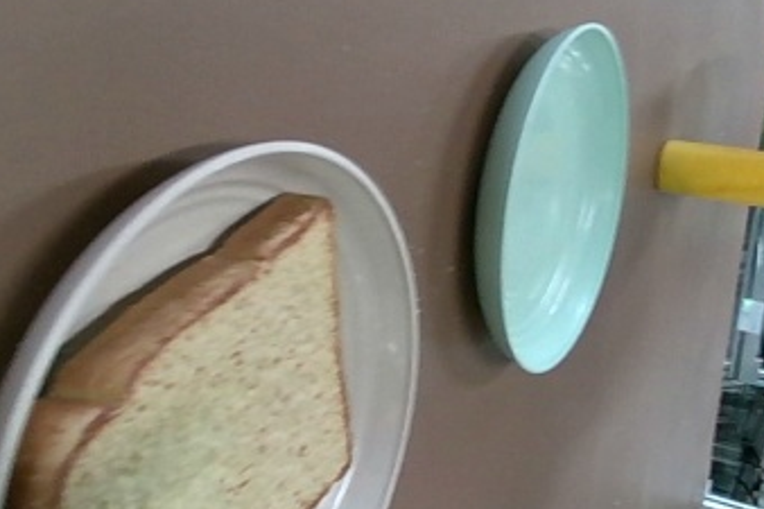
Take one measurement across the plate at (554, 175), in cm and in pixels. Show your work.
True size: about 19.1 cm
Opposite edges: (517, 362), (585, 25)
Apparent size = sqrt((585 - 517)^2 + (362 - 25)^2) = 344 px
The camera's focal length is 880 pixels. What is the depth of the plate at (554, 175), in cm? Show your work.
Distance = focal length * true size / apparent size = 880 * 19.1 / 344 = 48.9 cm
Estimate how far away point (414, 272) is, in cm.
40.5
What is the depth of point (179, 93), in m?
0.253
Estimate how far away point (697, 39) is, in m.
0.851
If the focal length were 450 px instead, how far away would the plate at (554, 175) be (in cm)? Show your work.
Distance = focal length * true size / apparent size = 450 * 19.1 / 344 = 25.0 cm
